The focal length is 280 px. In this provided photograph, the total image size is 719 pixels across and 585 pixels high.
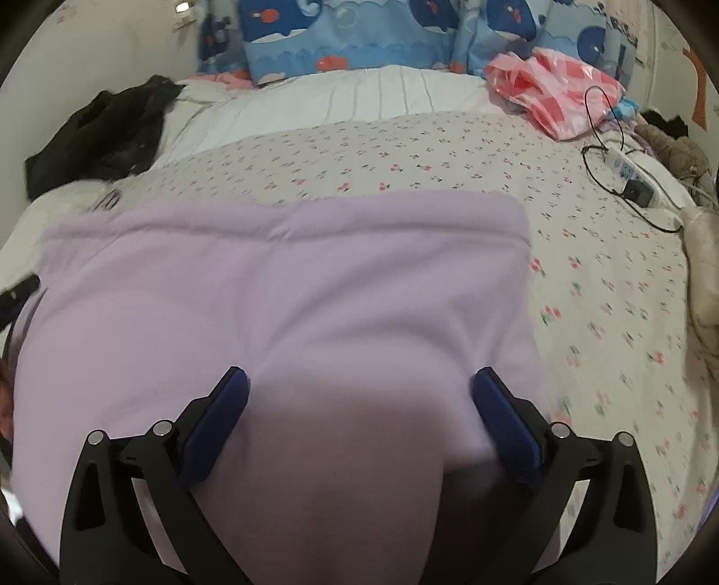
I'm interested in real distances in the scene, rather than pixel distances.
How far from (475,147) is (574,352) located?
32.2 cm

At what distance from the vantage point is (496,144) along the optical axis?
345mm

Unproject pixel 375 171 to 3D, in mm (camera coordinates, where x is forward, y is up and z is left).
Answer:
(309, 145, -20)

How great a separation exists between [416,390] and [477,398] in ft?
0.088

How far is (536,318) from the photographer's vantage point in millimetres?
165

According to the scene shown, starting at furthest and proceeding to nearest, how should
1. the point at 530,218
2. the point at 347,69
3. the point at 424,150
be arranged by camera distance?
the point at 347,69 → the point at 424,150 → the point at 530,218

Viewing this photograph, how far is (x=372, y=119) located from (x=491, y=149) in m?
0.243

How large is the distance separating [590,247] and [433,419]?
242 millimetres

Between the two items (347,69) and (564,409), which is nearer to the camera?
(564,409)

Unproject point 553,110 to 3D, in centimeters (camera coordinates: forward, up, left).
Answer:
(36.7, 37.2, -39.9)

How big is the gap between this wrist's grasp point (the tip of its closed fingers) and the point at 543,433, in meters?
0.087

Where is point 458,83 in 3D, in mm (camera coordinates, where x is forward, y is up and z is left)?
(492, 499, -238)

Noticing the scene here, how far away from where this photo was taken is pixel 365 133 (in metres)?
0.411

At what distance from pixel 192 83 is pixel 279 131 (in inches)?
20.17

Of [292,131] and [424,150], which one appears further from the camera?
[292,131]

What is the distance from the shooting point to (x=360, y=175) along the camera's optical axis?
1.005 feet

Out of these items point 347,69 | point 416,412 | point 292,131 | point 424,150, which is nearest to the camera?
point 416,412

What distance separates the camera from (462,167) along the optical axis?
0.302 m

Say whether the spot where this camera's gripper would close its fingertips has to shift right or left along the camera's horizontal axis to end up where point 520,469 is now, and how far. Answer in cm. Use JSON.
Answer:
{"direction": "right", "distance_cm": 5.0}

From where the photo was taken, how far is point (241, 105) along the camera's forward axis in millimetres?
546

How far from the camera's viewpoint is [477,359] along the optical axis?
12.2cm

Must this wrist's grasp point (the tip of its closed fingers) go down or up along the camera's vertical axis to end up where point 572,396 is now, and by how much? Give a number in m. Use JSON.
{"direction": "down", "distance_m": 0.028}

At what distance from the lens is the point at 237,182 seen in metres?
0.350

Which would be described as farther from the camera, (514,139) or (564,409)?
(514,139)

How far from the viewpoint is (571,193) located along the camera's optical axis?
264 millimetres

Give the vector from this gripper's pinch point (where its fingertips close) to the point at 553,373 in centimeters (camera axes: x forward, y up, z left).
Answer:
(1.0, -1.4, -12.3)

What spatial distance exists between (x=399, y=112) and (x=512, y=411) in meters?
0.557
